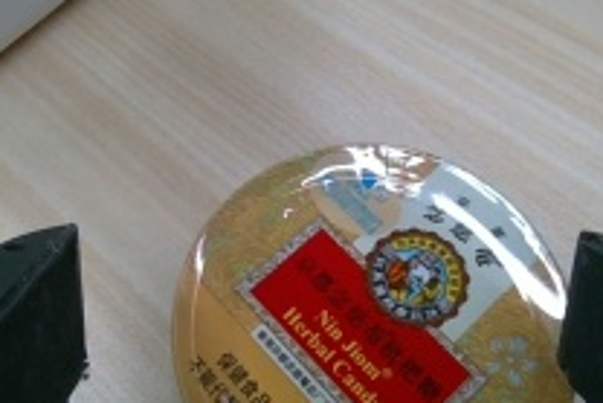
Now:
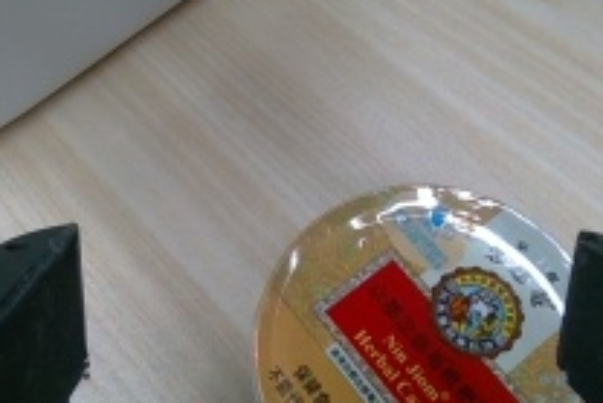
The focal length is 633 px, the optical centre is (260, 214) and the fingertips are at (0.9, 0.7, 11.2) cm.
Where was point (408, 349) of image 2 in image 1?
[344, 325]
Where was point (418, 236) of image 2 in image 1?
[349, 200]
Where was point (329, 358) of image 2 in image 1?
[255, 341]
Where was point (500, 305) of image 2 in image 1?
[442, 268]
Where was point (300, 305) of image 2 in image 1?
[221, 287]
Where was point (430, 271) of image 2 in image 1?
[363, 237]
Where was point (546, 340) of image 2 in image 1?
[495, 302]
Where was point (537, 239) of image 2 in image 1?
[480, 193]
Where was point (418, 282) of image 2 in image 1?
[351, 250]
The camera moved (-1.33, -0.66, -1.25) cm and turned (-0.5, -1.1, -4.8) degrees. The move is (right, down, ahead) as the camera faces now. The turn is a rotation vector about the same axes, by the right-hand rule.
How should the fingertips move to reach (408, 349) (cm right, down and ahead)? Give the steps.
In image 1: (344, 325)
Lens distortion: small
Corrected for the turn = (344, 325) rotated by (0.5, 1.1, 4.8) degrees = (347, 327)
Parallax in x = 347 − 408 = -61 px
Pixels from centre = 347 − 260 = 87 px
Depth = (focal length × move right − pixels from centre × move ahead) / parallax = (633 × (-1.33) − 87 × (-1.25)) / (-61) = (-841.89 − (-108.75)) / (-61) = -733.14 / (-61) = 12.0 cm
Right of the camera = (x − centre x) × depth / focal length = (408 − 260) × 12.0 / 633 = 2.8 cm
Down from the camera = (y − centre y) × depth / focal length = (349 − 214) × 12.0 / 633 = 2.6 cm
Offset = (right, down, depth) − fingertips = (2.8, 2.6, 12.0) − (0.9, 0.7, 11.2) = (1.9, 1.9, 0.8) cm
If I closed now, would that point be between the fingertips? no
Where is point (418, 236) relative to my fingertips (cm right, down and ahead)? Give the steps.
In image 1: (349, 200)
Lens distortion: small
Corrected for the turn = (349, 200) rotated by (0.5, 1.1, 4.8) degrees = (363, 202)
Parallax in x = 363 − 418 = -55 px
Pixels from centre = 363 − 260 = 103 px
Depth = (focal length × move right − pixels from centre × move ahead) / parallax = (633 × (-1.33) − 103 × (-1.25)) / (-55) = (-841.89 − (-128.75)) / (-55) = -713.14 / (-55) = 13.0 cm
Right of the camera = (x − centre x) × depth / focal length = (418 − 260) × 13.0 / 633 = 3.2 cm
Down from the camera = (y − centre y) × depth / focal length = (236 − 214) × 13.0 / 633 = 0.5 cm
Offset = (right, down, depth) − fingertips = (3.2, 0.5, 13.0) − (0.9, 0.7, 11.2) = (2.3, -0.2, 1.8) cm
If I closed now, would that point be between the fingertips? no
